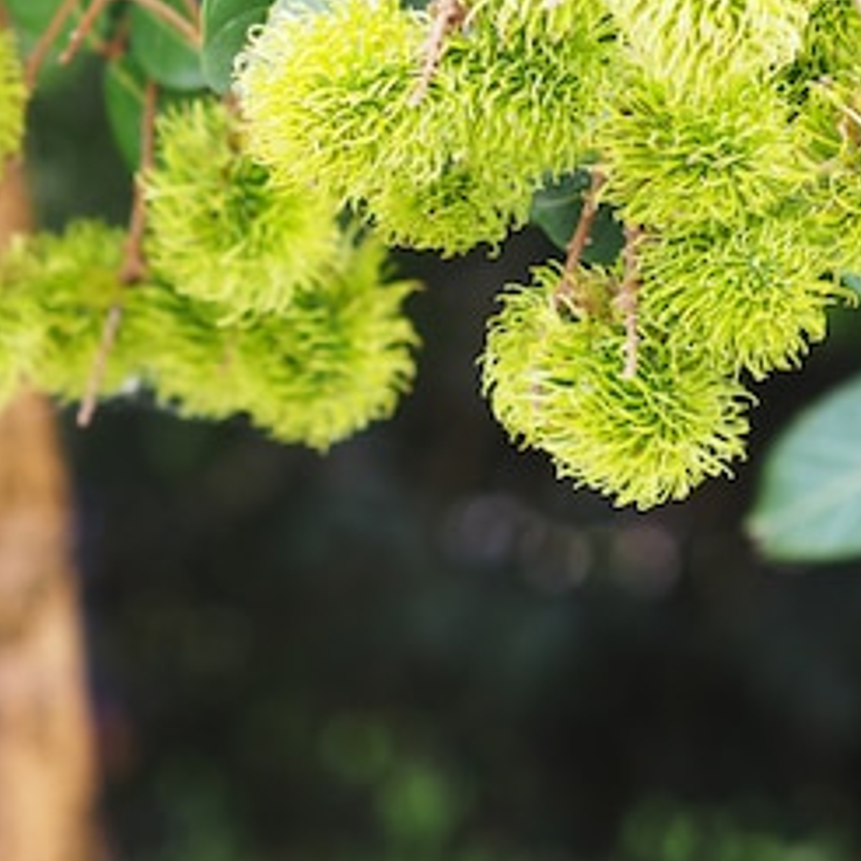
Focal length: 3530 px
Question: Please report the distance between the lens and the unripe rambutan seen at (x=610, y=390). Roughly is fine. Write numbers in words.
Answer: sixty-one centimetres

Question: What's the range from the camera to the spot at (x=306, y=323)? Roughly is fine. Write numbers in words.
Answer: seventy-four centimetres

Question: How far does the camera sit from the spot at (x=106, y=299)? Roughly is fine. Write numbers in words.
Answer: seventy-seven centimetres

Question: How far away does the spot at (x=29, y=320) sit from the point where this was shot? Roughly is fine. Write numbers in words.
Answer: seventy-six centimetres

